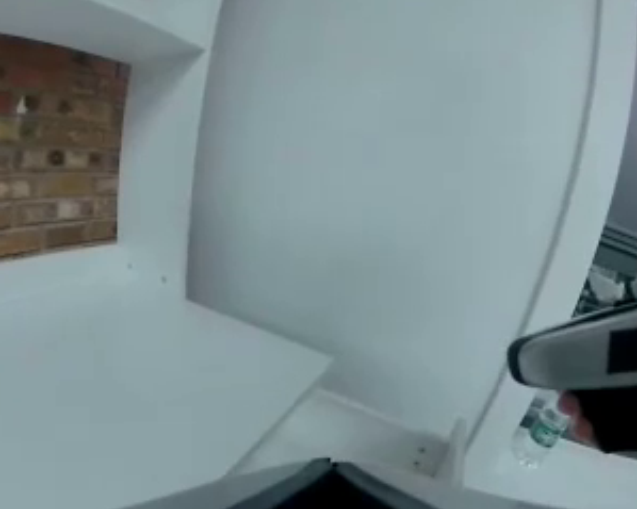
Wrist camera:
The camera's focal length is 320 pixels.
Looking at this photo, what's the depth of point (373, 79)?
Around 0.781 meters
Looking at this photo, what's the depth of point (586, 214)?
Around 0.615 meters
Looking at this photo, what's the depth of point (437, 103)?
Around 0.730 meters
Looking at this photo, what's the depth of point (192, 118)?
Around 0.603 meters
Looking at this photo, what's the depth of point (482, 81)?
Around 0.684 meters
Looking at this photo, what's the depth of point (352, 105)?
Around 0.809 meters
